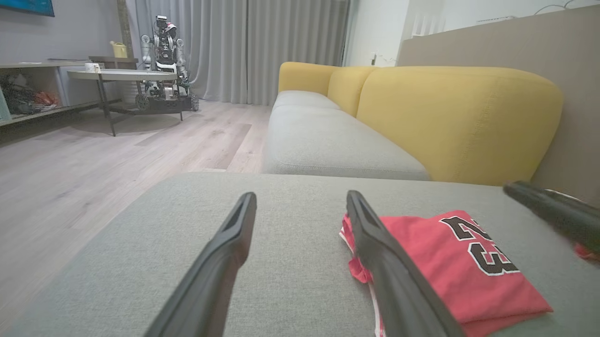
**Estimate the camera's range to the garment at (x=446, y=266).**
10in

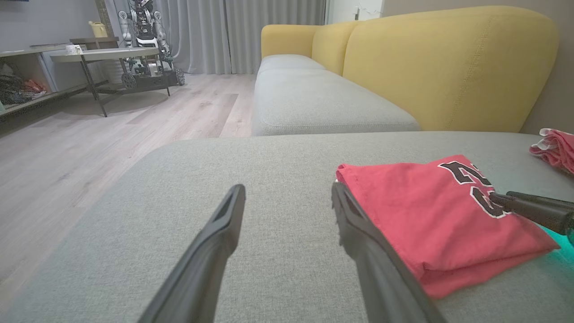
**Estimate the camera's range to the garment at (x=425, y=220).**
9in

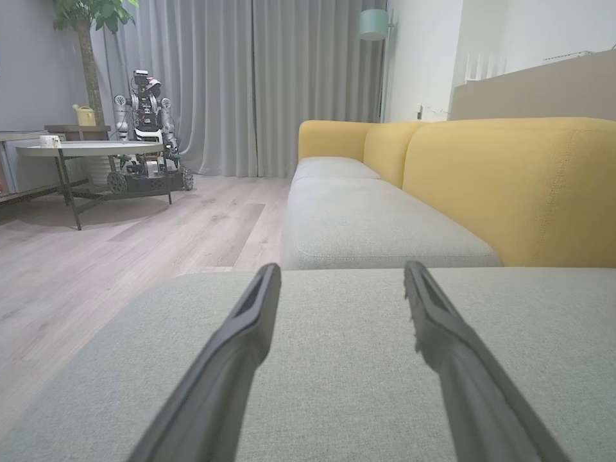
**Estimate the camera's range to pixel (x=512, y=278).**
20in

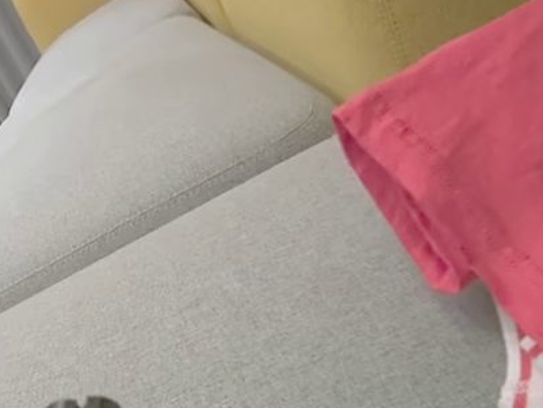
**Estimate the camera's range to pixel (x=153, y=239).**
19in

